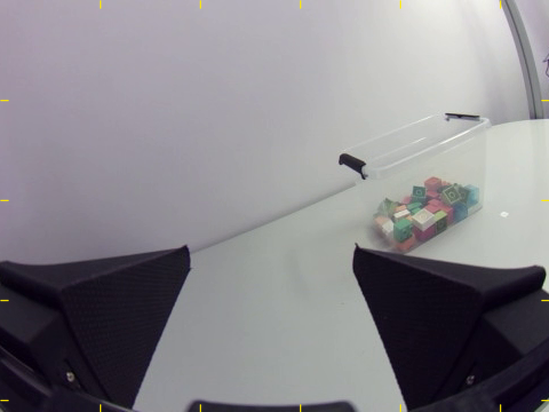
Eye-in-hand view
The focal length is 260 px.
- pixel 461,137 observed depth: 33 cm.
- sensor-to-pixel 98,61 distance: 56 cm.
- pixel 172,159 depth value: 70 cm.
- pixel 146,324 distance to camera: 7 cm.
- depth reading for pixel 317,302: 41 cm.
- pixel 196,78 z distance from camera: 63 cm.
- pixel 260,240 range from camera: 70 cm.
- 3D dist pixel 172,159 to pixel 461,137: 70 cm.
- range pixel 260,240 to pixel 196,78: 48 cm.
